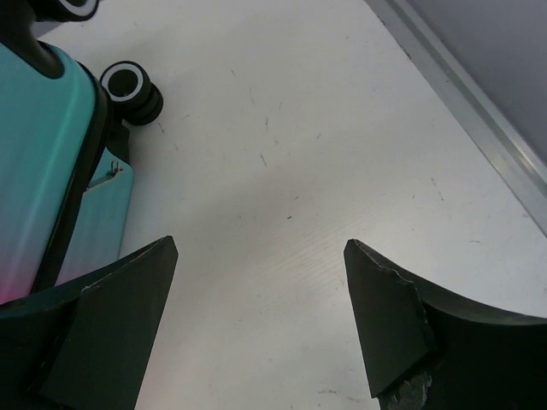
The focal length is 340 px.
**Along the viewing direction, how far away is the surface at (144, 289)?
Options: 0.252 m | 0.117 m**
0.117 m

**How far away does the surface at (44, 316) sit from the point where this was shot?
Options: 0.067 m | 0.037 m**
0.067 m

**Between the surface at (100, 249) and the surface at (300, 34), which is further from where the shot was taken?
Options: the surface at (100, 249) | the surface at (300, 34)**
the surface at (300, 34)

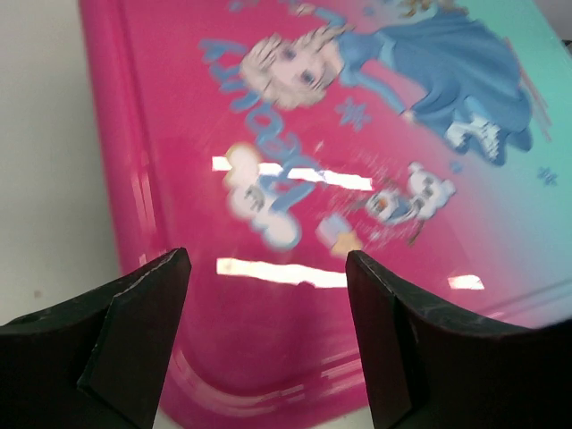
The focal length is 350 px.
**Along the viewing direction, how far away is the surface at (143, 69)?
Options: 0.200 m | 0.058 m | 0.132 m | 0.087 m**
0.200 m

**How far away does the surface at (372, 349) sit from the point where this was shot?
Options: 0.072 m | 0.048 m | 0.161 m | 0.108 m**
0.108 m

**Between the surface at (54, 198) and the surface at (491, 312), which is further from where the shot was taken?
Options: the surface at (54, 198) | the surface at (491, 312)**
the surface at (54, 198)

